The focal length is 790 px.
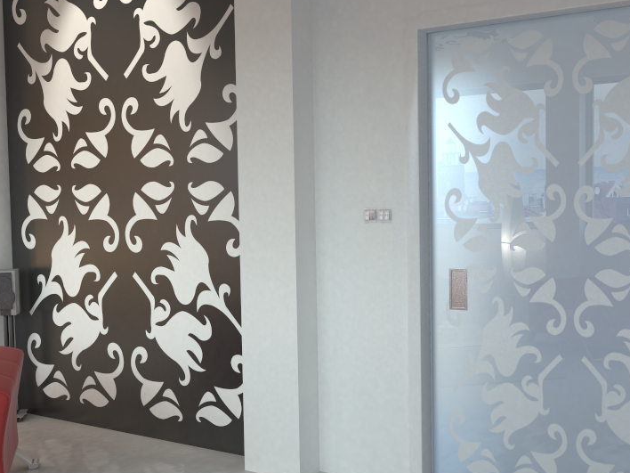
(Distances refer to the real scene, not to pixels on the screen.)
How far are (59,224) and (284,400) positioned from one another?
7.78 feet

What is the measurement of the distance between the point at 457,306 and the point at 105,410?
110 inches

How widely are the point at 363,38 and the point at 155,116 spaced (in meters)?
1.62

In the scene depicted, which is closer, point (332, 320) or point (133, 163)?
point (332, 320)

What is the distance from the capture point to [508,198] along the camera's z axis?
4.00 meters

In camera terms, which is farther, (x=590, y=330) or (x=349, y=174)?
(x=349, y=174)

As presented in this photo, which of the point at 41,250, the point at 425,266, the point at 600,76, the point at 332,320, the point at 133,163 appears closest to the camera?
the point at 600,76

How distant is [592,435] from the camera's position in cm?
381

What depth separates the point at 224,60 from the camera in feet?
16.0

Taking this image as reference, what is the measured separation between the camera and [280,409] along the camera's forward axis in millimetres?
4518

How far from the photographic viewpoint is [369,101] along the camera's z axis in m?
4.32

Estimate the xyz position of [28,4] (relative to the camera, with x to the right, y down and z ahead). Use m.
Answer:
(-2.08, -1.69, 5.90)

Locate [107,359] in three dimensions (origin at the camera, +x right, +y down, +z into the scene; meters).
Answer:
(-1.45, 0.86, 5.61)

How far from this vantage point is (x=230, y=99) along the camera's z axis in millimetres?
4881

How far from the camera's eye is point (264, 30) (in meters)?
4.46

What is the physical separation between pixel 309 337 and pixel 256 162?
3.42 ft

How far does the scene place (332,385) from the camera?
14.9 feet

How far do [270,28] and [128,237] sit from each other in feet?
6.05

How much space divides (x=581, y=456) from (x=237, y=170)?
2556 mm

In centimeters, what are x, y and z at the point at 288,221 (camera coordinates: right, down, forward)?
(-15, -8, 442)

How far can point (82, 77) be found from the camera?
5616 millimetres

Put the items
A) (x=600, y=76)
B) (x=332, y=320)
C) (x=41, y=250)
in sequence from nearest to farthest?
(x=600, y=76) < (x=332, y=320) < (x=41, y=250)
